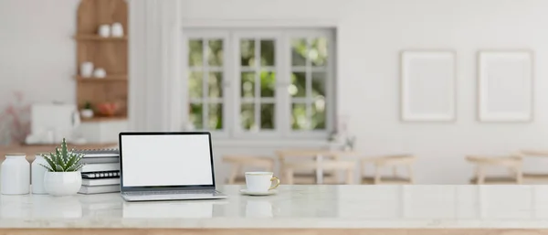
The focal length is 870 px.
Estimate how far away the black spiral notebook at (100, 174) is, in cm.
343.6
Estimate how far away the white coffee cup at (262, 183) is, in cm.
339.3
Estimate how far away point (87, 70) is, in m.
9.430
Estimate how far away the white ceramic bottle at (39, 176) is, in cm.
342.6
